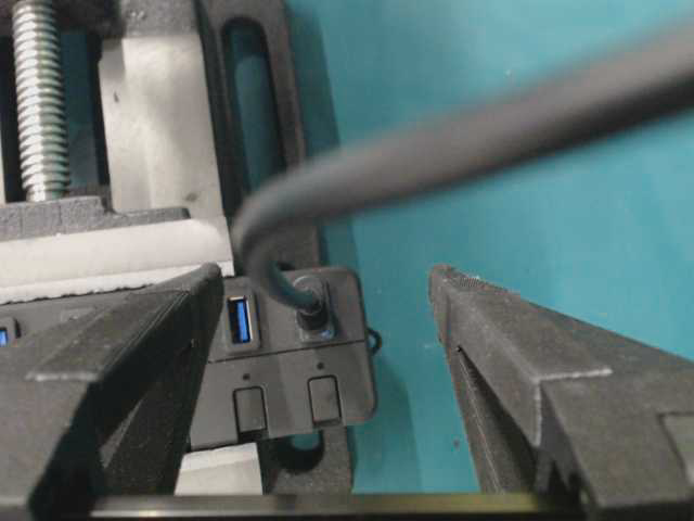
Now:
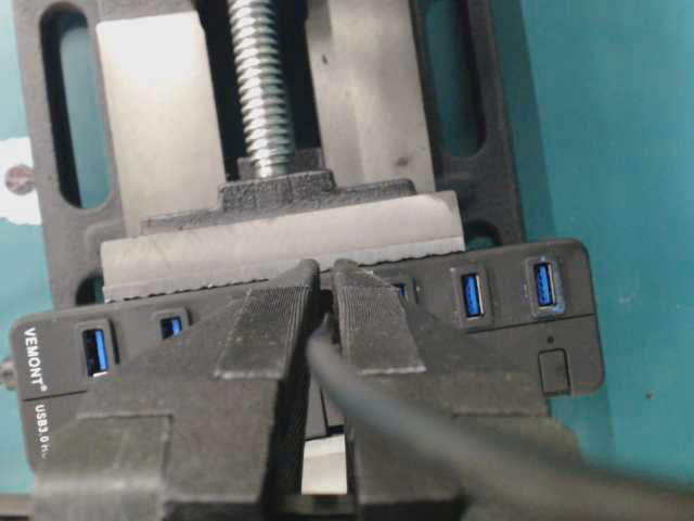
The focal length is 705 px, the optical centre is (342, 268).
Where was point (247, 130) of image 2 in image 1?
[23, 156]
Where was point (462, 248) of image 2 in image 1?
[231, 272]
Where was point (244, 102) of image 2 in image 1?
[22, 129]
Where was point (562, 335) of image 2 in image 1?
[332, 362]
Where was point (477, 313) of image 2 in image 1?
[246, 339]
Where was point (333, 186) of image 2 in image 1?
[104, 211]
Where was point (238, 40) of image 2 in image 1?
[20, 71]
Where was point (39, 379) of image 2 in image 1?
out of view
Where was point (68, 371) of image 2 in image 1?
out of view
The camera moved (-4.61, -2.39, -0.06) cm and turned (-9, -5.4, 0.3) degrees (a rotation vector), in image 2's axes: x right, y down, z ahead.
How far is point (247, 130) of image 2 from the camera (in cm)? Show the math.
Same point in image 1: (23, 156)
Lens distortion: small
Corrected for the turn = (23, 156) rotated by (9, 5.4, -0.3) degrees = (89, 47)
Shift in x = 89 − 247 = -158 px
Pixels from centre = 89 − 342 = -253 px
Depth = (focal length × move right − pixels from centre × move ahead) / shift = (705 × (-4.61) − (-253) × (-0.06)) / (-158) = (-3250.05 − 15.18) / (-158) = -3265.23 / (-158) = 20.7 cm
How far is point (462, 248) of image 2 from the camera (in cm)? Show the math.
Same point in image 1: (231, 272)
Lens distortion: small
Corrected for the turn = (231, 272) rotated by (9, 5.4, -0.3) degrees = (297, 161)
Shift in x = 297 − 462 = -165 px
Pixels from centre = 297 − 342 = -45 px
Depth = (focal length × move right − pixels from centre × move ahead) / shift = (705 × (-4.61) − (-45) × (-0.06)) / (-165) = (-3250.05 − 2.7) / (-165) = -3252.75 / (-165) = 19.7 cm
